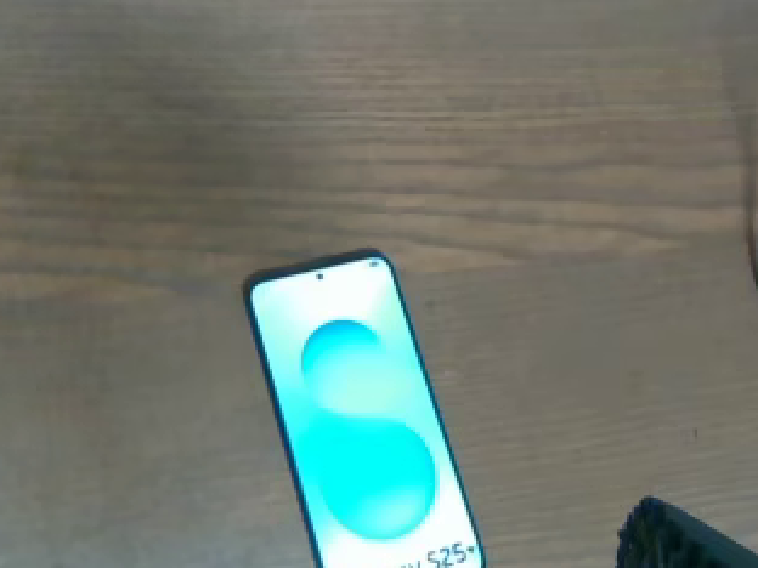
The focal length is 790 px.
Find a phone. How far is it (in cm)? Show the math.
Pixel: (375, 472)
Edges: (287, 452), (436, 405)
Apparent size = sqrt((436 - 287)^2 + (452 - 405)^2) = 156 px
Actual size: about 7.4 cm
Depth = focal length * actual size / apparent size = 790 * 7.4 / 156 = 37.5 cm
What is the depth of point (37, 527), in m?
0.333
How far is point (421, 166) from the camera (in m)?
0.424
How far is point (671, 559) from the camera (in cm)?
8.3
